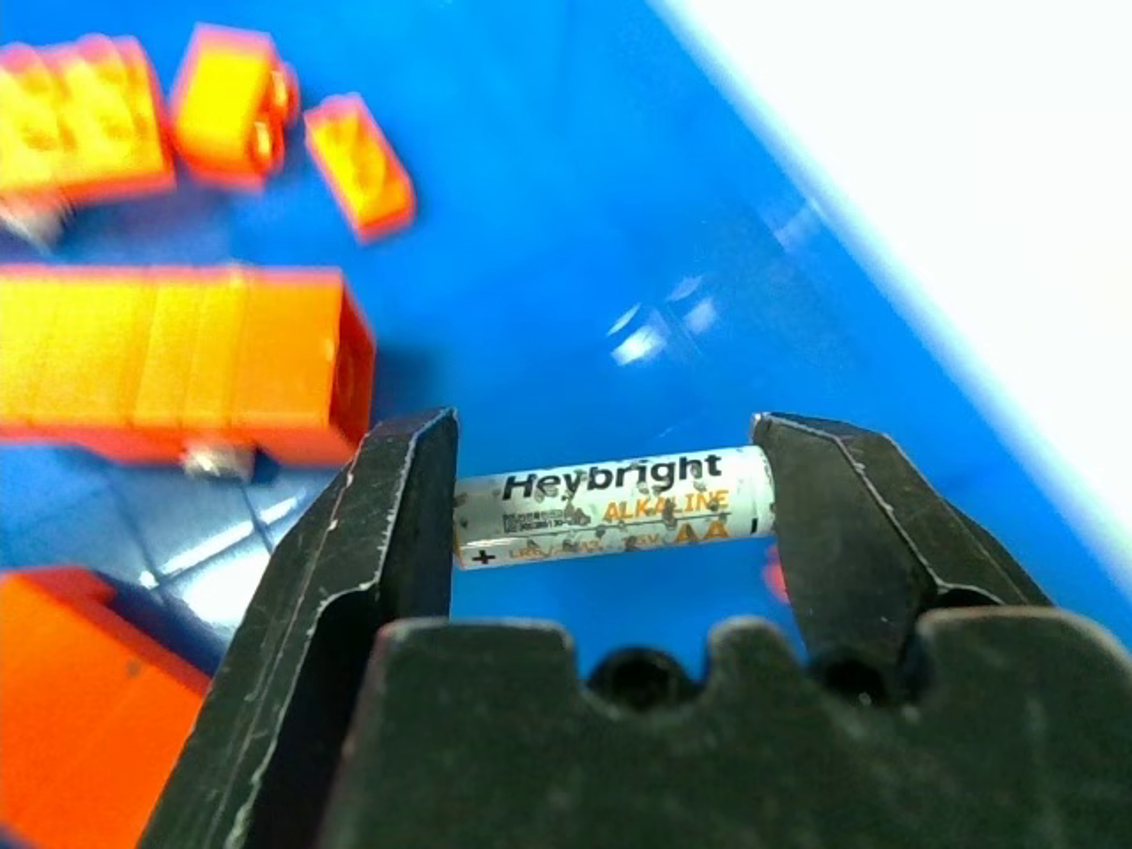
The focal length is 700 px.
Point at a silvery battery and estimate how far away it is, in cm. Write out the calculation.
Position in the image: (611, 506)
Edges: (608, 463), (618, 553)
Size in pixels = √((618 − 608)² + (553 − 463)²) = 91 px
Real size ≈ 1.3 cm
Distance from the camera = focal length × real size / size in pixels = 700 × 1.3 / 91 = 10.0 cm
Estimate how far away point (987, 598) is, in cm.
6.2
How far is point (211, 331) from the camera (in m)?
0.131
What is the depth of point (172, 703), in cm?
11.0
